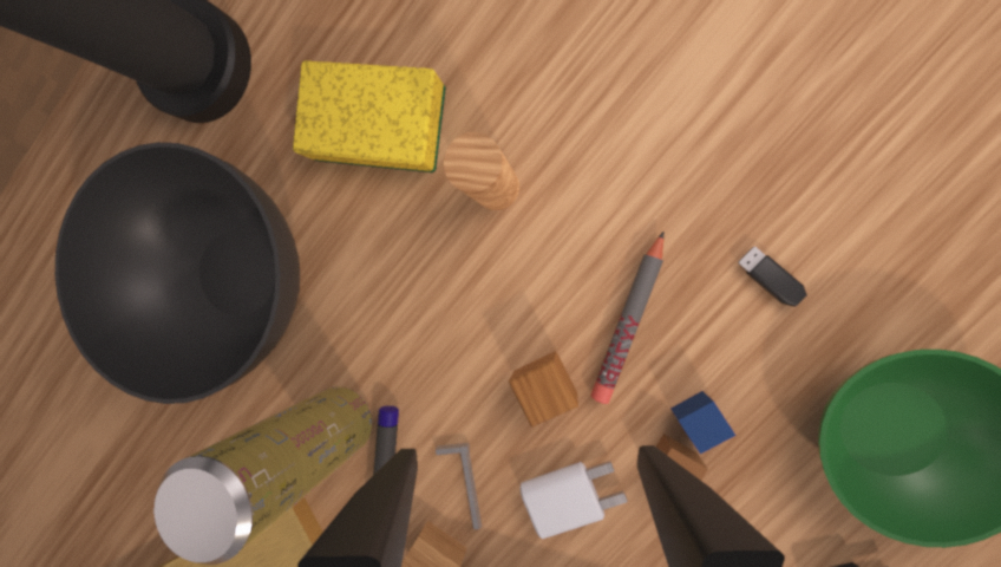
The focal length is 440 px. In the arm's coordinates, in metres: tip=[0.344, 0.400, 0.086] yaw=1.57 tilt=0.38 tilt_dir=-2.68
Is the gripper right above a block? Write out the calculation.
Block: at (543, 389)
Where the gripper would land: (550, 364)
Error right in the image ≈ -0.004 m
Error up in the image ≈ -0.016 m
Image right, in the arm's axes = (cos(yaw), sin(yaw)) = (cos(1.57), sin(1.57)) = (0.001, 1.000)
Image up, in the arm's axes = (-sin(yaw), cos(yaw)) = (-1.000, 0.001)
Move = error right * image right + error up * image up = -0.004 * (0.001, 1.000) + (-0.016) * (-1.000, 0.001) = (0.016, -0.004) m
Goal = tip + move = (0.344, 0.400) + (0.016, -0.004) = (0.360, 0.396) m
Distance to move = sqrt(0.016^2 + (-0.004)^2) = 0.016 m
Lined up (within 0.02 m)? 0.016 < 0.02, so yes
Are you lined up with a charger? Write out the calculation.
Charger: at (567, 499)
Where the gripper would land: (550, 364)
Error right in the image ≈ 0.010 m
Error up in the image ≈ -0.095 m
Image right, in the arm's axes = (cos(yaw), sin(yaw)) = (cos(1.57), sin(1.57)) = (0.001, 1.000)
Image up, in the arm's axes = (-sin(yaw), cos(yaw)) = (-1.000, 0.001)
Move = error right * image right + error up * image up = 0.010 * (0.001, 1.000) + (-0.095) * (-1.000, 0.001) = (0.095, 0.010) m
Goal = tip + move = (0.344, 0.400) + (0.095, 0.010) = (0.439, 0.410) m
Distance to move = sqrt(0.095^2 + 0.010^2) = 0.096 m
Lined up (within 0.02 m)? 0.096 >= 0.02, so no
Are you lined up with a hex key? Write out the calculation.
Hex key: at (468, 477)
Where the gripper would land: (550, 364)
Error right in the image ≈ -0.061 m
Error up in the image ≈ -0.090 m
Image right, in the arm's axes = (cos(yaw), sin(yaw)) = (cos(1.57), sin(1.57)) = (0.001, 1.000)
Image up, in the arm's axes = (-sin(yaw), cos(yaw)) = (-1.000, 0.001)
Move = error right * image right + error up * image up = -0.061 * (0.001, 1.000) + (-0.090) * (-1.000, 0.001) = (0.090, -0.061) m
Goal = tip + move = (0.344, 0.400) + (0.090, -0.061) = (0.434, 0.339) m
Distance to move = sqrt(0.090^2 + (-0.061)^2) = 0.109 m
Lined up (within 0.02 m)? 0.109 >= 0.02, so no
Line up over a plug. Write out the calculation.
Plug: at (772, 278)
Where the gripper would land: (550, 364)
Error right in the image ≈ 0.138 m
Error up in the image ≈ 0.054 m
Image right, in the arm's axes = (cos(yaw), sin(yaw)) = (cos(1.57), sin(1.57)) = (0.001, 1.000)
Image up, in the arm's axes = (-sin(yaw), cos(yaw)) = (-1.000, 0.001)
Move = error right * image right + error up * image up = 0.138 * (0.001, 1.000) + 0.054 * (-1.000, 0.001) = (-0.054, 0.138) m
Goal = tip + move = (0.344, 0.400) + (-0.054, 0.138) = (0.290, 0.538) m
Distance to move = sqrt((-0.054)^2 + 0.138^2) = 0.148 m
Lined up already (within 0.02 m)? 0.148 >= 0.02, so no
